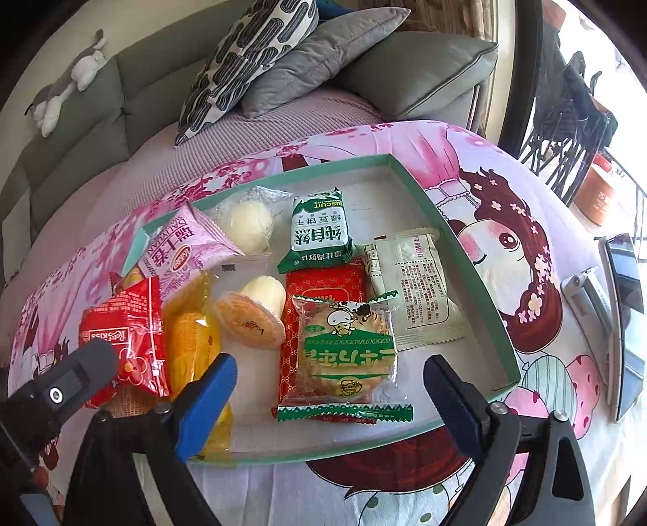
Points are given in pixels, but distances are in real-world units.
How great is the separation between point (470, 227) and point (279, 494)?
253 mm

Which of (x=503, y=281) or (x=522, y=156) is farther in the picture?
(x=522, y=156)

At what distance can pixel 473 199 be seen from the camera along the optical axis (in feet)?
0.692

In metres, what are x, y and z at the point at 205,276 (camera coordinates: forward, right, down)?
(0.144, -0.077, -0.006)

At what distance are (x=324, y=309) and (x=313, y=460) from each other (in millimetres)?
92

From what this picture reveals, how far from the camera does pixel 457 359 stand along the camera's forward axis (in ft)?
0.457

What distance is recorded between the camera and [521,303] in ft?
0.491

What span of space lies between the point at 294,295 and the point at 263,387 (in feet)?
0.209

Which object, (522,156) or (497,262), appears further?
(522,156)

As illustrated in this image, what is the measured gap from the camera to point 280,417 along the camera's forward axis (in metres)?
0.109

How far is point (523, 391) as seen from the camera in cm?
11.6

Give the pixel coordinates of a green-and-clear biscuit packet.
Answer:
[343, 356]

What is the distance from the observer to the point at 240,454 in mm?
123

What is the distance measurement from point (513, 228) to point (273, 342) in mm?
234

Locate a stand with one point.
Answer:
(592, 310)

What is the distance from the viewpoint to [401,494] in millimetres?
101

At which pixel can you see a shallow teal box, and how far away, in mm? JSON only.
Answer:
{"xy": [450, 244], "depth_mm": 163}

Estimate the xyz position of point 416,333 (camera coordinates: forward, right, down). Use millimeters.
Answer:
(148, 56, 30)

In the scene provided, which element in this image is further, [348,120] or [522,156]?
[522,156]

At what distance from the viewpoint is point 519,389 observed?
0.118 m
